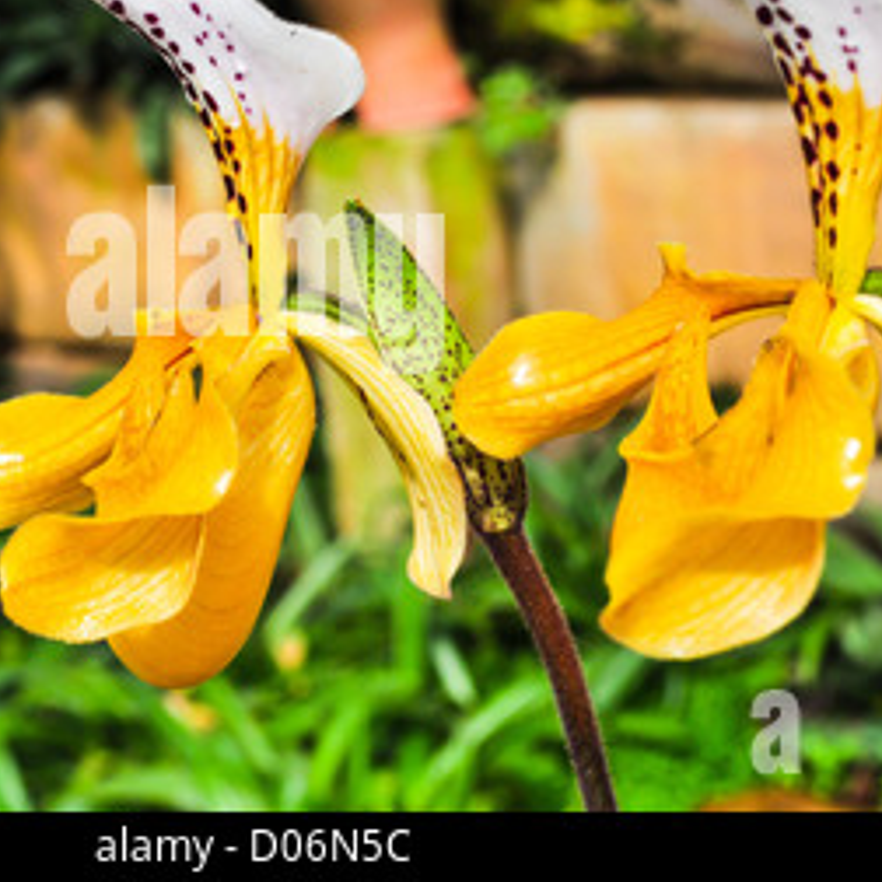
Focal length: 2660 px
(1) Judging by the image, how wide do you think the yellow petal @ [740, 488] is?
Solution: 1 inch.
(2) Estimate the physical length of the yellow petal @ [740, 488] from the picture.
Solution: 2 inches.
